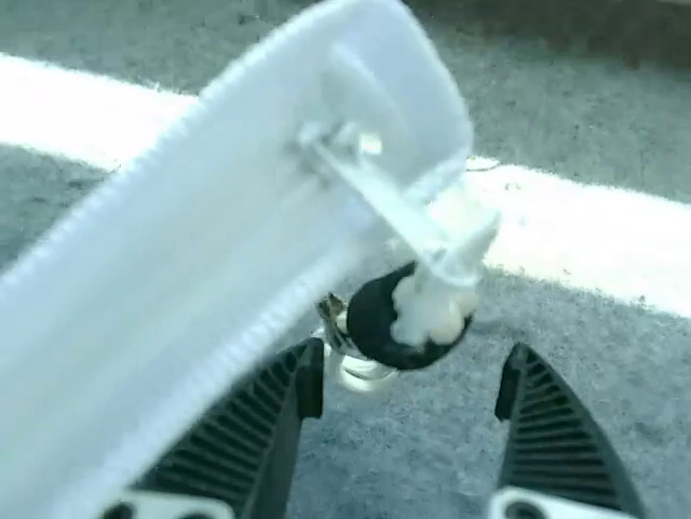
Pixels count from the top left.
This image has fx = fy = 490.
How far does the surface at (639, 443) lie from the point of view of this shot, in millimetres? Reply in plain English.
I'd say 225 millimeters.
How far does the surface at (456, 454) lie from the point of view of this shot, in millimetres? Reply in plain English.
I'd say 214 millimeters.
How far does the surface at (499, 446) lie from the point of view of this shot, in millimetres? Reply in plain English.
I'd say 217 millimeters.
